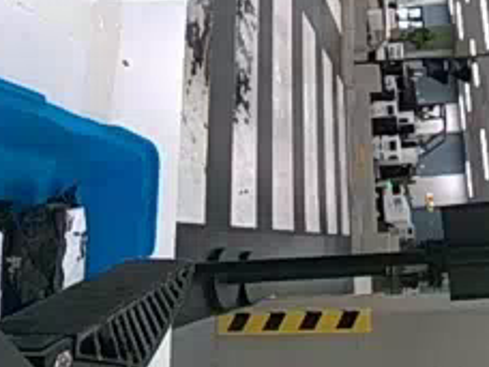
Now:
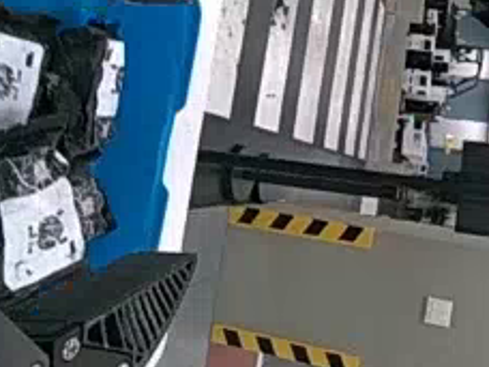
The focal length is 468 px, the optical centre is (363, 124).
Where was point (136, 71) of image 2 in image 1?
[99, 227]
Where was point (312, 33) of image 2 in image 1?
[275, 121]
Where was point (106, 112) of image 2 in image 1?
[73, 280]
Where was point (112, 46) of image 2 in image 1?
[72, 214]
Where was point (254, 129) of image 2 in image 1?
[231, 229]
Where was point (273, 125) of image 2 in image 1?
[250, 221]
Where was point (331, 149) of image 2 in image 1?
[313, 231]
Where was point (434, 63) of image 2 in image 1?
[400, 126]
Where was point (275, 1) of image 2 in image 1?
[234, 98]
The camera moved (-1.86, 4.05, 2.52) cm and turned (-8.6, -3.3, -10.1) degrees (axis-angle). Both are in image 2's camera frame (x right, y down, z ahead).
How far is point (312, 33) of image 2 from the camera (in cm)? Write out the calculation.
Match in image 1: (275, 121)
Lens distortion: small
Without the rotation = (275, 121) rotated by (8.6, 3.3, 10.1) degrees = (310, 38)
Parallax in y = 38 - 33 = 5 px, too small to triangulate
Depth by eye ~ 357.9 cm
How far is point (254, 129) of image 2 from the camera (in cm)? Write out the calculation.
Match in image 1: (231, 229)
Lens distortion: small
Without the rotation = (231, 229) rotated by (8.6, 3.3, 10.1) degrees = (252, 135)
Parallax in y = 135 - 129 = 6 px, too small to triangulate
Depth by eye ~ 275.9 cm
